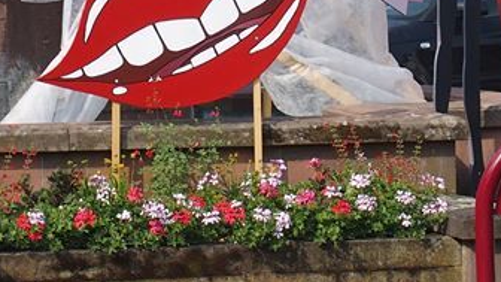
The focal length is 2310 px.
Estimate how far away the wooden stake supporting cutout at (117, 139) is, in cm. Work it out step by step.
Endpoints: (116, 102), (116, 176)
True size ≈ 30.2 cm
Size in pixels = 176 − 102 = 74 px
Distance = focal length × true size ÷ size in pixels = 2310 × 30.2 ÷ 74 = 942.7 cm
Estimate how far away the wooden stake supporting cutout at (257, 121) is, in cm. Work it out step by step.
Endpoints: (258, 80), (259, 173)
True size ≈ 38.1 cm
Size in pixels = √((259 − 258)² + (173 − 80)²) = 93 px
Distance = focal length × true size ÷ size in pixels = 2310 × 38.1 ÷ 93 = 946.4 cm
